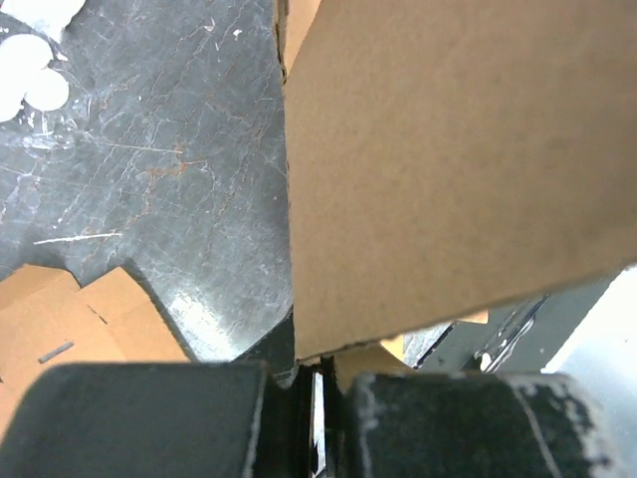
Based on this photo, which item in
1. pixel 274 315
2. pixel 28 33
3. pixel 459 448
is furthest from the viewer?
pixel 28 33

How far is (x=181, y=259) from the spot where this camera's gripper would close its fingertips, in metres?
0.237

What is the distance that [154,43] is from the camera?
342 millimetres

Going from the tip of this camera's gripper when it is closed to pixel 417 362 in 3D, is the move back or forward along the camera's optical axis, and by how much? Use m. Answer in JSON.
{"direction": "back", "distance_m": 0.075}

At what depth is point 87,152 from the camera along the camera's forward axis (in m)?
0.333

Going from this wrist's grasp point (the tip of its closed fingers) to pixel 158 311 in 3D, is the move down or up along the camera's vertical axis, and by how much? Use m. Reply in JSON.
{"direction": "down", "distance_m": 0.044}

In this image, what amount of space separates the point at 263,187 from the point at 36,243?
19.7 centimetres

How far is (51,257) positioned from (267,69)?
9.92 inches

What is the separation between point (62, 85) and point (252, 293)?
241mm

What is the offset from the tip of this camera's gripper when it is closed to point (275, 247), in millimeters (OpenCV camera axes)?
(-44, -12, 218)

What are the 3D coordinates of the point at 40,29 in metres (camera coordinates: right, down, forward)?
(-0.237, -0.175, 0.322)

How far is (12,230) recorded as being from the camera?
0.322 meters

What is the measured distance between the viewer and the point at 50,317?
326 millimetres

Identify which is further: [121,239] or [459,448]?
[121,239]

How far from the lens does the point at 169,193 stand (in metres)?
0.347

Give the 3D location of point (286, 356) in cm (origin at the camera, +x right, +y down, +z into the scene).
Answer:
(-0.8, 2.5, 8.4)

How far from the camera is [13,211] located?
322 millimetres

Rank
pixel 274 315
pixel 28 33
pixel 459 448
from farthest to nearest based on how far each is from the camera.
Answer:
pixel 28 33, pixel 274 315, pixel 459 448

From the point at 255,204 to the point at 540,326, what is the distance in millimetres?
333

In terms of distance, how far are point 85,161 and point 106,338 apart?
0.503 feet

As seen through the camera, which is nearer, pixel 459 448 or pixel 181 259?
pixel 459 448

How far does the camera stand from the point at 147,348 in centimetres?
34.0

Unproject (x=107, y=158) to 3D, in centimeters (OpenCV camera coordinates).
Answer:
(-18.8, -7.0, 33.6)

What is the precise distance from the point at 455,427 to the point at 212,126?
36.1 centimetres

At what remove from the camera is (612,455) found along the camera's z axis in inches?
1.14

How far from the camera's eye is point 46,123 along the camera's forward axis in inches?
12.83
